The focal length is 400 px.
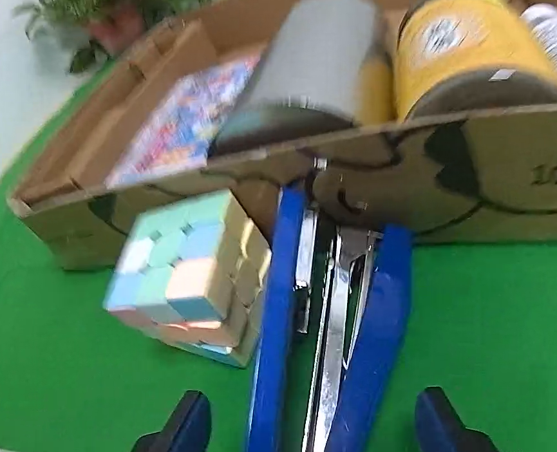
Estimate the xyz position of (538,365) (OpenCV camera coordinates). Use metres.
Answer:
(0.104, 0.052, 0.126)

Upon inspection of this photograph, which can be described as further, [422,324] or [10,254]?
[10,254]

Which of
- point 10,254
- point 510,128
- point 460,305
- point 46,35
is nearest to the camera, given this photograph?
point 510,128

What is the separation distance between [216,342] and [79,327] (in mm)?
138

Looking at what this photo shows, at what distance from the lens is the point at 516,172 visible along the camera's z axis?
14.1 cm

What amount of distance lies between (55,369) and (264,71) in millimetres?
236

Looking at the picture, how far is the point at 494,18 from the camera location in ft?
0.492

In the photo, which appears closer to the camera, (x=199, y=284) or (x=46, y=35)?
(x=199, y=284)

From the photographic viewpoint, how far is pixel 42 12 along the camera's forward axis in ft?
2.611

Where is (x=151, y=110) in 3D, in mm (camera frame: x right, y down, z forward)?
(-116, -108, 342)

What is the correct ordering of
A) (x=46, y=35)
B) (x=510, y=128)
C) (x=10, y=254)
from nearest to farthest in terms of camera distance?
(x=510, y=128) < (x=10, y=254) < (x=46, y=35)

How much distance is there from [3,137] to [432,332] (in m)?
1.004

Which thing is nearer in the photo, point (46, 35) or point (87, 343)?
point (87, 343)

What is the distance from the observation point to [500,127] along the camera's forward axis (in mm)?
129

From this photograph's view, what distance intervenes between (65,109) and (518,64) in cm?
97.7

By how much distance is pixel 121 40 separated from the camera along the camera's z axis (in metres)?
0.915

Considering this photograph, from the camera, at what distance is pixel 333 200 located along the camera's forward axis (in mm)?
180

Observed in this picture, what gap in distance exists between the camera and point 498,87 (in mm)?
133

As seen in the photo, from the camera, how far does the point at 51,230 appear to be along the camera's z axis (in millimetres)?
266

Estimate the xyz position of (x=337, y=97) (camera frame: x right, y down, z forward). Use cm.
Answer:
(2.4, -5.7, 16.6)

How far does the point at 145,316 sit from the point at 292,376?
0.073 meters

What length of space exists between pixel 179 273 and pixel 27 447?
18.5 cm

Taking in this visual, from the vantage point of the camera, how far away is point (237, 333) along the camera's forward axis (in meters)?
0.172
